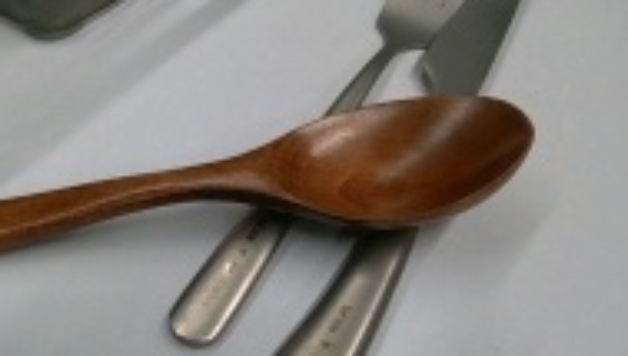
How far into the scene is the point at (400, 174), counting from the camera (metres)? Number only.
Answer: 0.178
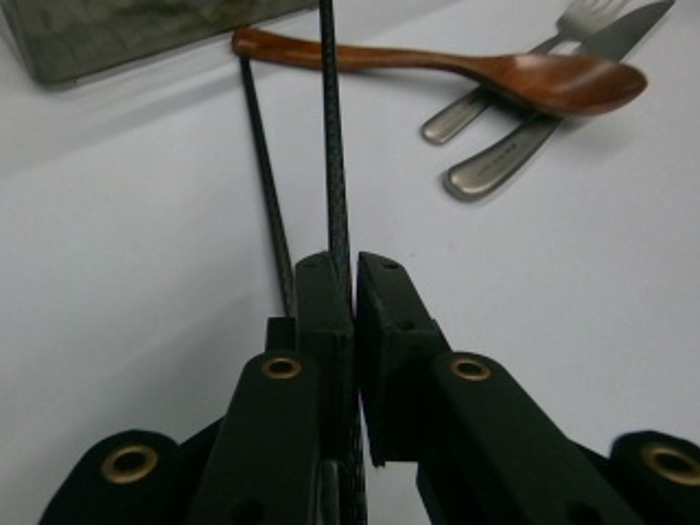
How far into the scene is the point at (386, 453), counting from the camera (metres)? Number only.
Answer: 0.081
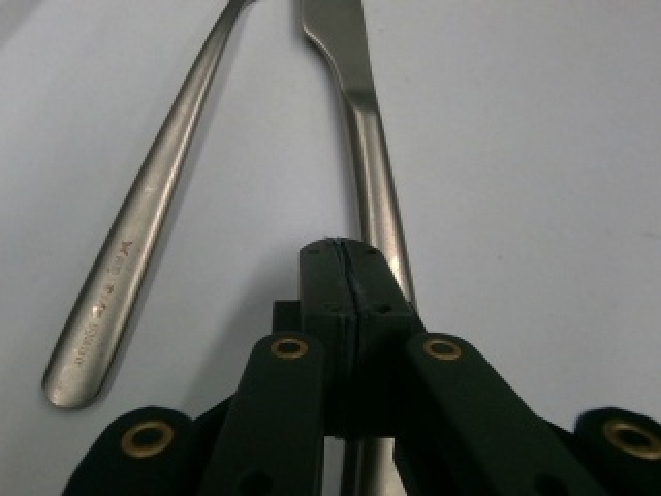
How far into the scene is the point at (38, 48), counting from the camera (metres)? Number only.
Answer: 0.126
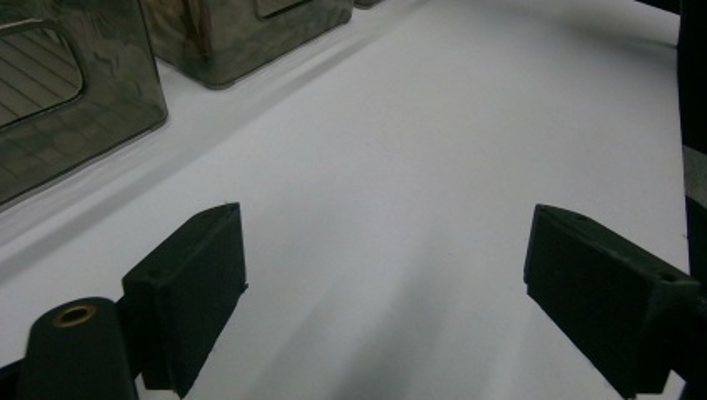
How far into the scene is the point at (150, 217), counting from the camera (metres)? Number only.
Answer: 0.154
